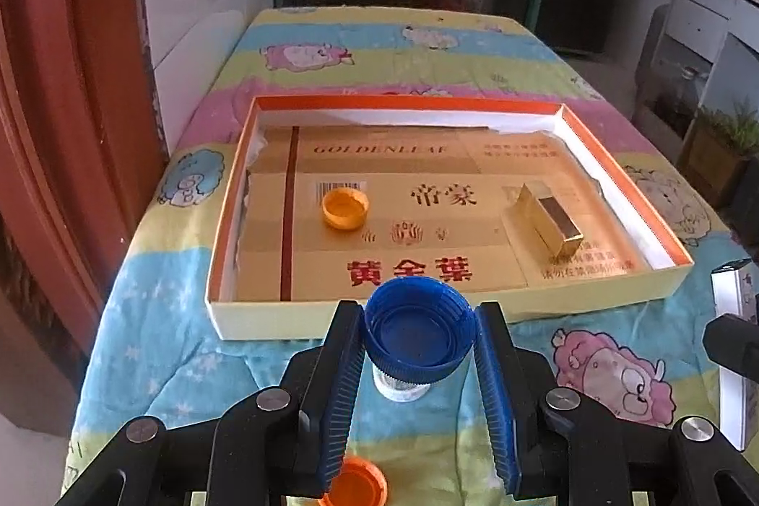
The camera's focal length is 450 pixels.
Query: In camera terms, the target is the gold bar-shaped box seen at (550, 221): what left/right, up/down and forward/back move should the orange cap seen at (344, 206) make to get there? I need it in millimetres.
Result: right by 141; down by 11; forward by 6
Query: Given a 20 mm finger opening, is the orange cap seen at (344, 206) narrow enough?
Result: No.
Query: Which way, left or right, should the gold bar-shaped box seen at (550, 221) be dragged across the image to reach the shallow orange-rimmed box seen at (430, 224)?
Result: left
